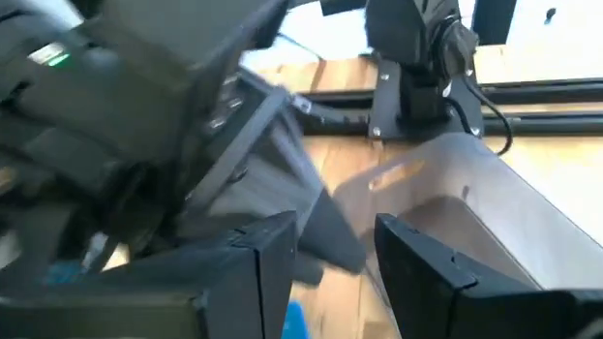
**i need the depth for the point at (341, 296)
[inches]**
11.0 in.

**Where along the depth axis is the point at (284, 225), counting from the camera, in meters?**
0.088 m.

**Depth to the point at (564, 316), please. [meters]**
0.035 m.

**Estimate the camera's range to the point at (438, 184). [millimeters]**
308 mm.

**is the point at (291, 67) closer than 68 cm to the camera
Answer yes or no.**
Yes.

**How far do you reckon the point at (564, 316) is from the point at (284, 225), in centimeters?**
6.4 cm.

